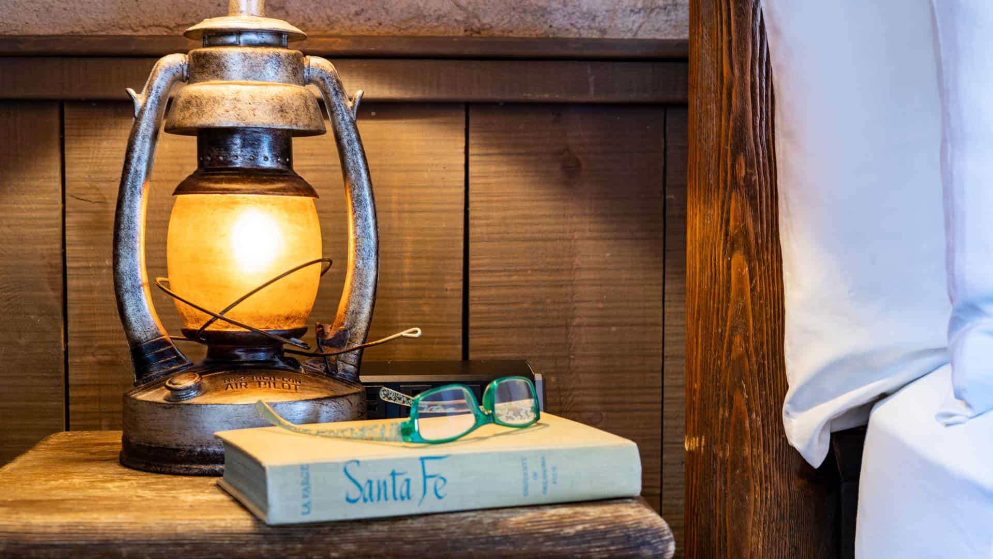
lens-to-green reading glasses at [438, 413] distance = 904 mm.
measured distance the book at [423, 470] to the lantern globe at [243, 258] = 221 mm.
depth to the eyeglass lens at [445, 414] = 920 mm.
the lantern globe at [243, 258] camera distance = 956 mm.
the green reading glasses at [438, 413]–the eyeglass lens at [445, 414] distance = 17 mm.
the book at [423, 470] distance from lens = 827 mm.
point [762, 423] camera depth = 993 mm.
